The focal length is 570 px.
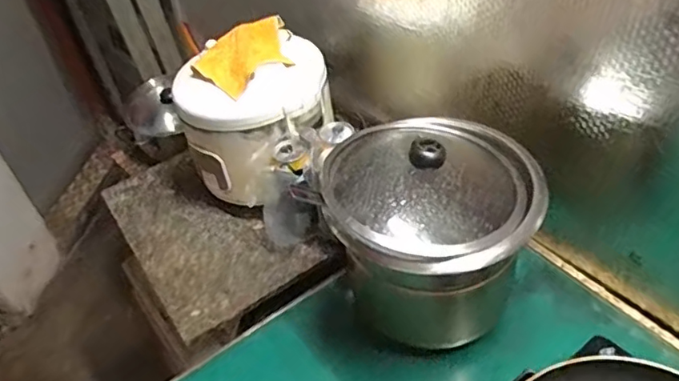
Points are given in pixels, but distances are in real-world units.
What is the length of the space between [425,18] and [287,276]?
0.47 m

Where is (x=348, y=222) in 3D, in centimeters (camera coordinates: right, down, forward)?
(1.0, 3.6, 63.6)

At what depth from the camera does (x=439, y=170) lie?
668mm

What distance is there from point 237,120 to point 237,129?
15 mm

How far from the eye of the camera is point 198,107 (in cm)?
93.3

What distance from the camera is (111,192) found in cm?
113.7

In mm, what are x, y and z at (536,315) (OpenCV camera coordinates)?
(276, 175, 792)

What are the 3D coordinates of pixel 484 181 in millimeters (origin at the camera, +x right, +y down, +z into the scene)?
(173, -11, 675)

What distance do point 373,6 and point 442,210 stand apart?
0.51 m

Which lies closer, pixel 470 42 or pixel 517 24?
pixel 517 24

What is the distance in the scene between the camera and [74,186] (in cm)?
230.4

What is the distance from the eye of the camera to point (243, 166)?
938 mm

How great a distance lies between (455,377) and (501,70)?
0.43 m

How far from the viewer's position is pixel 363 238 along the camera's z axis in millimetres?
617

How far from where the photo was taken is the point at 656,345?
0.78 m

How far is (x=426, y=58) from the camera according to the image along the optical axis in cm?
94.5

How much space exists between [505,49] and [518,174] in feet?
0.66

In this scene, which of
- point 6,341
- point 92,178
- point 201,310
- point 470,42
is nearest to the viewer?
point 470,42

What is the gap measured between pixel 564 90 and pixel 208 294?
0.62 metres

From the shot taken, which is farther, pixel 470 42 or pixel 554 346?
pixel 470 42

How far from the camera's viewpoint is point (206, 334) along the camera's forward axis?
88.5cm

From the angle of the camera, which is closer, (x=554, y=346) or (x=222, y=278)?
(x=554, y=346)

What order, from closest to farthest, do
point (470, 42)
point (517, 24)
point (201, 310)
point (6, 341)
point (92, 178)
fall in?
point (517, 24) → point (470, 42) → point (201, 310) → point (6, 341) → point (92, 178)
